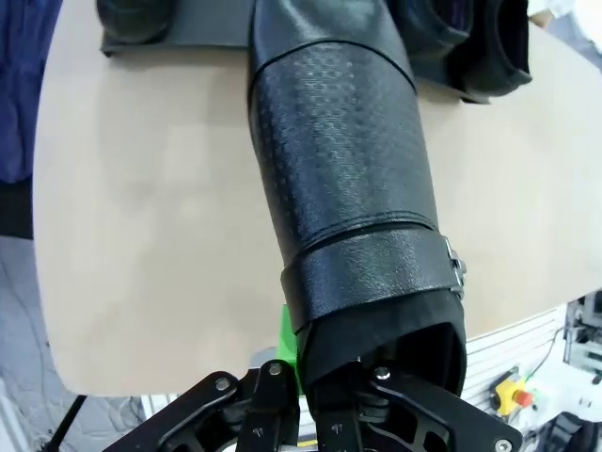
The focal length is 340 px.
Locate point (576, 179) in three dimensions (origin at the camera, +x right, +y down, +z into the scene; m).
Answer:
(0.576, -0.111, 0.550)

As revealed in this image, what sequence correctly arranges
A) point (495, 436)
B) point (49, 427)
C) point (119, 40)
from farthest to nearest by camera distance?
1. point (49, 427)
2. point (119, 40)
3. point (495, 436)

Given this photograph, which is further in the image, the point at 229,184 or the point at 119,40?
the point at 229,184

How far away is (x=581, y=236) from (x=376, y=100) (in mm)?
737

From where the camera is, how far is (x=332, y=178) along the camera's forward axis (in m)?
0.109

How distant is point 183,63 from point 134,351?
321mm

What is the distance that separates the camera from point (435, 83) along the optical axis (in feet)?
1.173

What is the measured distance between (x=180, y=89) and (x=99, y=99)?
3.61 inches

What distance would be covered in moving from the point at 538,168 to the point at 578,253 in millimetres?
244

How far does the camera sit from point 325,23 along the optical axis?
0.116 meters

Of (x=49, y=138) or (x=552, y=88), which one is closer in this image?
(x=49, y=138)

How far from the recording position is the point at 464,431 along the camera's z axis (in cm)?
7.0

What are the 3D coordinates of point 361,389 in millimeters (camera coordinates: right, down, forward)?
(18, 48, 97)

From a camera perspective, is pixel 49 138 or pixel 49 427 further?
pixel 49 427

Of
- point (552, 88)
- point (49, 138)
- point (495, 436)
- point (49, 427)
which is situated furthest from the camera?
point (49, 427)

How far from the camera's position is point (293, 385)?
105 millimetres

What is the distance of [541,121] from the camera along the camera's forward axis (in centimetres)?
50.6

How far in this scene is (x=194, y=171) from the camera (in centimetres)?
34.3

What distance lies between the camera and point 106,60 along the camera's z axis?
30.3cm

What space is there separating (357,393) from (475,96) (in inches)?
15.78

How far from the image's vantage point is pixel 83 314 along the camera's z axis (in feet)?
1.027

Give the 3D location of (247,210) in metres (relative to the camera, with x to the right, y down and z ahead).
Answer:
(-0.058, -0.023, 0.362)

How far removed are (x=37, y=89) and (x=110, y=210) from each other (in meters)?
0.502
